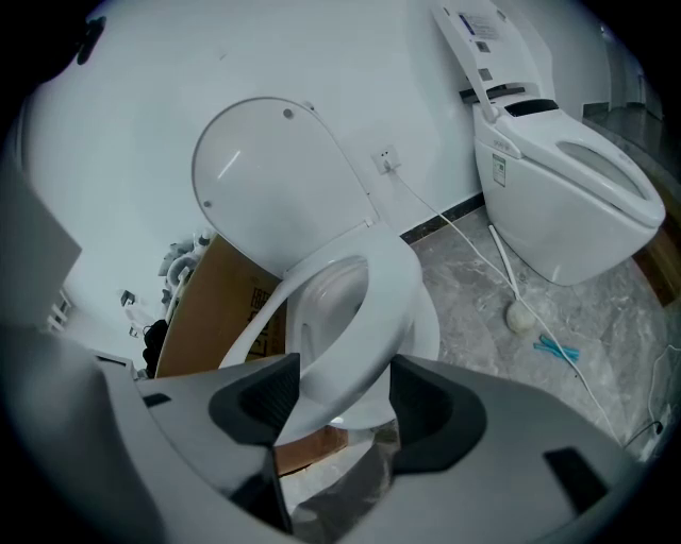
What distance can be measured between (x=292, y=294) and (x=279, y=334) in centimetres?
15.8

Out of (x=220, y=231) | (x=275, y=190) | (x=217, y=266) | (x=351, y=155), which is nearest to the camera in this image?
(x=275, y=190)

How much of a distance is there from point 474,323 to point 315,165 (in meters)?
0.681

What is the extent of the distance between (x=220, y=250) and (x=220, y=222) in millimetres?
140

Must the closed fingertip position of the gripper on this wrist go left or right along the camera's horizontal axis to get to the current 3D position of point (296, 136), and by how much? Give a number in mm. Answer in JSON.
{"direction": "left", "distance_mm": 80}

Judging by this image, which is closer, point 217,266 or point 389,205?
point 217,266

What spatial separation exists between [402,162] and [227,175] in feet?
1.835

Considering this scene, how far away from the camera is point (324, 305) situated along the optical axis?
50.3cm

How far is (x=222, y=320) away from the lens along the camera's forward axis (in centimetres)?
36.3

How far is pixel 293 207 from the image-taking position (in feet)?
1.139

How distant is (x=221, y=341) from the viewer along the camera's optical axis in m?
0.334

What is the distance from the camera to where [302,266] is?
442mm

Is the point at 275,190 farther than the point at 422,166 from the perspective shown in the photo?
No

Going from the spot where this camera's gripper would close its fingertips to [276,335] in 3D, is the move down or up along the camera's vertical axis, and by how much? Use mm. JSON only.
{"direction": "down", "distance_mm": 145}

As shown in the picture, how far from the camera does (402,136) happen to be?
0.428 m

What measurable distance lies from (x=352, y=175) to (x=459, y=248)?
2.017 ft

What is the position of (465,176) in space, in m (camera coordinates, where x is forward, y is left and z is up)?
(0.538, -0.545, 0.437)

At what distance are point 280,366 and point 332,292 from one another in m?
0.433

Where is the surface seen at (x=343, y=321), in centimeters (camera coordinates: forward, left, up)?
(51.2, -0.3, -15.1)

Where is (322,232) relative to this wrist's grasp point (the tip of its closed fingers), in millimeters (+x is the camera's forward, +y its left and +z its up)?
(296, 42, 165)

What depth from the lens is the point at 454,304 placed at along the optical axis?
537 millimetres

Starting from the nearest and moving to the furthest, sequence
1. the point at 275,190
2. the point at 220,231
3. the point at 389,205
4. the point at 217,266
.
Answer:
the point at 275,190, the point at 220,231, the point at 217,266, the point at 389,205

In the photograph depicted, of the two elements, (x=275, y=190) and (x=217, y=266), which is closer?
(x=275, y=190)

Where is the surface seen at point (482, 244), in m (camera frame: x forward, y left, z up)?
(0.572, -0.624, 0.137)

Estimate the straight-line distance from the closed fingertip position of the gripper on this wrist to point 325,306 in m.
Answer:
0.403

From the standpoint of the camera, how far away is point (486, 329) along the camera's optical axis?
428 millimetres

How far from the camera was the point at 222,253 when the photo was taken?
17.55 inches
